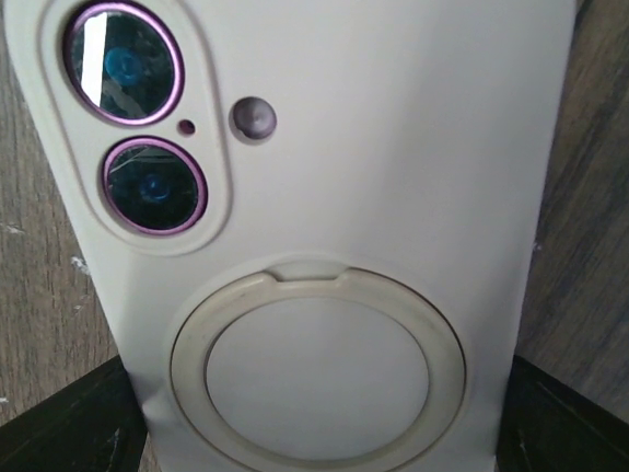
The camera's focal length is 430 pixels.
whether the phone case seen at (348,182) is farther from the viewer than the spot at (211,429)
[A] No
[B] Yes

[A] No

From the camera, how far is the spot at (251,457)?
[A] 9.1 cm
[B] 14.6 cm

[A] 9.1 cm

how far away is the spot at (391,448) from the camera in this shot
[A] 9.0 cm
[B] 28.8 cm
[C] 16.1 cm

[A] 9.0 cm

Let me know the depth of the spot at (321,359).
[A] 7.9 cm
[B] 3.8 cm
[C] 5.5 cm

[A] 7.9 cm

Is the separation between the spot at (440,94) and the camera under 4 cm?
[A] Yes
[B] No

[B] No

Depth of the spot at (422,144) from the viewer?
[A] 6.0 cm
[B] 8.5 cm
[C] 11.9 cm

[A] 6.0 cm

